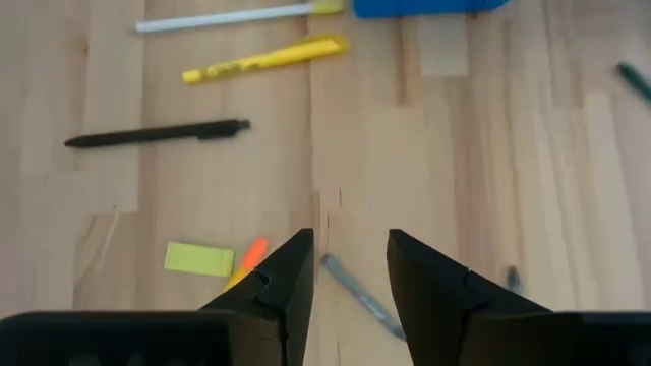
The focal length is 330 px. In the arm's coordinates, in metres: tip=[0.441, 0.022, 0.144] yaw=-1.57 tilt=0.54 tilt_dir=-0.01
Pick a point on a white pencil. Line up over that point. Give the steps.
White pencil: pixel (239, 15)
Spot straight below the gripper: (335, 245)
Offset right in the picture ≈ -0.080 m
Offset up in the picture ≈ 0.189 m
Picture right, in the arm's axes = (cos(yaw), sin(yaw)) = (cos(-1.57), sin(-1.57)) = (0.001, -1.000)
Picture up, in the arm's axes = (-sin(yaw), cos(yaw)) = (1.000, 0.001)
Move = offset right × picture right + offset up × picture up = -0.080 × (0.001, -1.000) + 0.189 × (1.000, 0.001) = (0.189, 0.080) m
Goal = tip + move = (0.441, 0.022) + (0.189, 0.080) = (0.630, 0.102) m
Distance to move = √(0.189² + 0.080²) = 0.205 m
Lined up already (within 0.02 m)? 0.205 ≥ 0.02, so no
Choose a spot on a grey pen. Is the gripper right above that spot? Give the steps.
Grey pen: pixel (358, 293)
Spot straight below the gripper: (335, 245)
Offset right in the picture ≈ 0.017 m
Offset up in the picture ≈ -0.035 m
Picture right, in the arm's axes = (cos(yaw), sin(yaw)) = (cos(-1.57), sin(-1.57)) = (0.001, -1.000)
Picture up, in the arm's axes = (-sin(yaw), cos(yaw)) = (1.000, 0.001)
Move = offset right × picture right + offset up × picture up = 0.017 × (0.001, -1.000) + (-0.035) × (1.000, 0.001) = (-0.035, -0.017) m
Goal = tip + move = (0.441, 0.022) + (-0.035, -0.017) = (0.406, 0.005) m
Distance to move = √((-0.035)² + (-0.017)²) = 0.039 m
Lined up (within 0.02 m)? 0.039 ≥ 0.02, so no
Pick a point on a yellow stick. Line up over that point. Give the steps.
Yellow stick: pixel (267, 58)
Spot straight below the gripper: (335, 245)
Offset right in the picture ≈ -0.056 m
Offset up in the picture ≈ 0.149 m
Picture right, in the arm's axes = (cos(yaw), sin(yaw)) = (cos(-1.57), sin(-1.57)) = (0.001, -1.000)
Picture up, in the arm's axes = (-sin(yaw), cos(yaw)) = (1.000, 0.001)
Move = offset right × picture right + offset up × picture up = -0.056 × (0.001, -1.000) + 0.149 × (1.000, 0.001) = (0.149, 0.056) m
Goal = tip + move = (0.441, 0.022) + (0.149, 0.056) = (0.590, 0.078) m
Distance to move = √(0.149² + 0.056²) = 0.159 m
Lined up already (within 0.02 m)? 0.159 ≥ 0.02, so no
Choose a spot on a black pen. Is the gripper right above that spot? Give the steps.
Black pen: pixel (158, 132)
Spot straight below the gripper: (335, 245)
Offset right in the picture ≈ -0.140 m
Offset up in the picture ≈ 0.086 m
Picture right, in the arm's axes = (cos(yaw), sin(yaw)) = (cos(-1.57), sin(-1.57)) = (0.001, -1.000)
Picture up, in the arm's axes = (-sin(yaw), cos(yaw)) = (1.000, 0.001)
Move = offset right × picture right + offset up × picture up = -0.140 × (0.001, -1.000) + 0.086 × (1.000, 0.001) = (0.086, 0.140) m
Goal = tip + move = (0.441, 0.022) + (0.086, 0.140) = (0.527, 0.162) m
Distance to move = √(0.086² + 0.140²) = 0.164 m
Lined up (within 0.02 m)? 0.164 ≥ 0.02, so no
